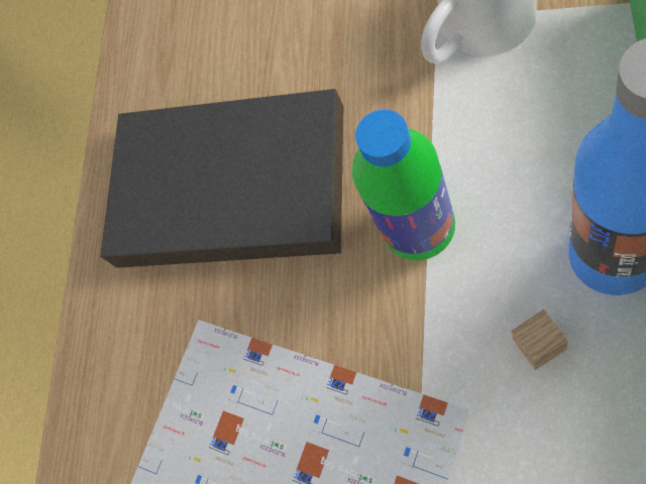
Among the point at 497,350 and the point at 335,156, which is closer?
the point at 497,350

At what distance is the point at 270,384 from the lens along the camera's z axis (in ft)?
1.878

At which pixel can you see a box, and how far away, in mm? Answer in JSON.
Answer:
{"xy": [226, 182], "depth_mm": 608}

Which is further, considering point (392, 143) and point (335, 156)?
point (335, 156)

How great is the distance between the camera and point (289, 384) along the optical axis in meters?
0.569

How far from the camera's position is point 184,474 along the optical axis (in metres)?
0.566

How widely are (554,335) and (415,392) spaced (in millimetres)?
100

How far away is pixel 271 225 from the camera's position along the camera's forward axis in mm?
585

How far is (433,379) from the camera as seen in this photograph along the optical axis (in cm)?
54.5

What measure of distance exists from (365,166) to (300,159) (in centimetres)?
13.1

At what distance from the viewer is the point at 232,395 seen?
57.7 cm

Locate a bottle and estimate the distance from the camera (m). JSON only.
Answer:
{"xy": [403, 186], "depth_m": 0.475}

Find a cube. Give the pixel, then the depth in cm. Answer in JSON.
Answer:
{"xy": [539, 339], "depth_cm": 51.2}

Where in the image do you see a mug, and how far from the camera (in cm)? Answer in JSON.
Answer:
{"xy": [477, 27], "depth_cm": 58.7}

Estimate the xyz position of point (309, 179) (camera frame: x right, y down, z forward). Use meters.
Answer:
(-0.010, -0.045, 0.590)

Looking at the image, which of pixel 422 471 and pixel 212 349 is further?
pixel 212 349

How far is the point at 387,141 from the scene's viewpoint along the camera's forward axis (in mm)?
453

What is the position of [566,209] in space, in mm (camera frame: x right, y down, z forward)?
(170, -23, 563)

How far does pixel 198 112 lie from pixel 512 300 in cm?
28.2

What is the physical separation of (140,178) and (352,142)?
16.7 cm

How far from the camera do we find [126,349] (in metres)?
0.612
